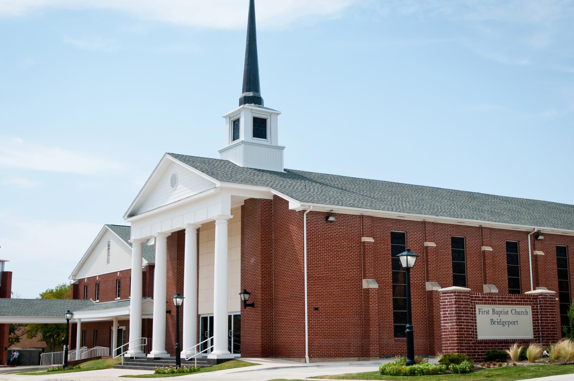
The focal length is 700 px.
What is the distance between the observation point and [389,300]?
102ft

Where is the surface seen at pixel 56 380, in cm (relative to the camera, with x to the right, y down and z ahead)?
(-951, 786, 2893)

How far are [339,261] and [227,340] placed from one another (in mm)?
5959

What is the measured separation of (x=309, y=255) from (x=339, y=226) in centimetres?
199

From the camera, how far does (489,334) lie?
927 inches

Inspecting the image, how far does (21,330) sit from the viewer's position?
76606 millimetres

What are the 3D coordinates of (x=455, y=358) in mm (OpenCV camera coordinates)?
(4916, 4921, 20370)

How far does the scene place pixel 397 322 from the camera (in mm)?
31209

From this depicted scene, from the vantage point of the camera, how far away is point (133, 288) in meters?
37.9

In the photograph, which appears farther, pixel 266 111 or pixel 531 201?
pixel 531 201

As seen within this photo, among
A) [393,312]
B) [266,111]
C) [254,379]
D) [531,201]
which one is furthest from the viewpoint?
[531,201]

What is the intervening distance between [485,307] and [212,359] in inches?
465

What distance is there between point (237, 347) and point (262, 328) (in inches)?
119

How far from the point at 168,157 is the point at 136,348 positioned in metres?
10.5

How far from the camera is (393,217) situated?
105ft

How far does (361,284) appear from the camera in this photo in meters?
30.6

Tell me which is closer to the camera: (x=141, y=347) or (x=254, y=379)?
(x=254, y=379)

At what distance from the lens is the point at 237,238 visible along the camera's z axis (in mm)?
33916

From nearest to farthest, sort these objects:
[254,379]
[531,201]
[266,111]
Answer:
[254,379]
[266,111]
[531,201]

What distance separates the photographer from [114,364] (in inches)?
1404

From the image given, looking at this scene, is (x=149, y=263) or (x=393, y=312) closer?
(x=393, y=312)

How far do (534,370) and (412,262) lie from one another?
449 cm

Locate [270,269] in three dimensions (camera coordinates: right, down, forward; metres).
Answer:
(-0.73, 3.58, 31.77)
